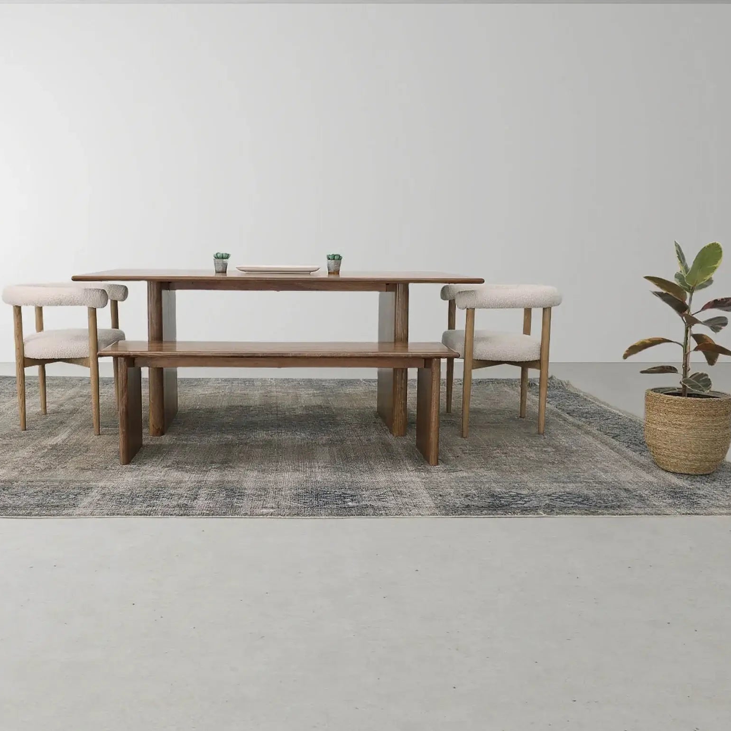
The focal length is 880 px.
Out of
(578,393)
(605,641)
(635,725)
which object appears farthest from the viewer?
(578,393)

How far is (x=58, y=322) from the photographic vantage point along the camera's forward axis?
650cm

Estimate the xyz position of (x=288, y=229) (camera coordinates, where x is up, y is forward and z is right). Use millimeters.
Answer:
(1016, 6557, -573)

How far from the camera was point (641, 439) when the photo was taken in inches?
159

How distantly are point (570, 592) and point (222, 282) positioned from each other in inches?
88.3

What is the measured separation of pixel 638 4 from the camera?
6.45 meters

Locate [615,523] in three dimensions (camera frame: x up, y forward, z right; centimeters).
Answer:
(-51, 286, 81)

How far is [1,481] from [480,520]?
1.76 meters

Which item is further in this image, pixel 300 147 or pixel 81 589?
pixel 300 147

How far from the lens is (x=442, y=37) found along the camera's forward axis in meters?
6.43

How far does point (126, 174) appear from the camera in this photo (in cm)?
642

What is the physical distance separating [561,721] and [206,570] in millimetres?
1100

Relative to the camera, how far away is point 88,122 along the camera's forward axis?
6.37 metres

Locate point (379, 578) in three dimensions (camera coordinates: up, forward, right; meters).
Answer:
(-0.58, 2.39, 0.04)

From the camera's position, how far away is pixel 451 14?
641 cm

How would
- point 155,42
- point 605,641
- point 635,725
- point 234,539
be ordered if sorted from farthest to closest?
point 155,42 → point 234,539 → point 605,641 → point 635,725

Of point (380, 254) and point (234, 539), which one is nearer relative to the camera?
point (234, 539)

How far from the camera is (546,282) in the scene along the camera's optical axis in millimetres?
6668

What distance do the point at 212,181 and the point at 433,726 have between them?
536 centimetres

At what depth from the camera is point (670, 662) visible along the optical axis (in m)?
1.93

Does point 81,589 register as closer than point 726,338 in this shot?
Yes

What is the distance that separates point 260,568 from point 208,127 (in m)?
4.67

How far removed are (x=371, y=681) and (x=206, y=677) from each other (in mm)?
344
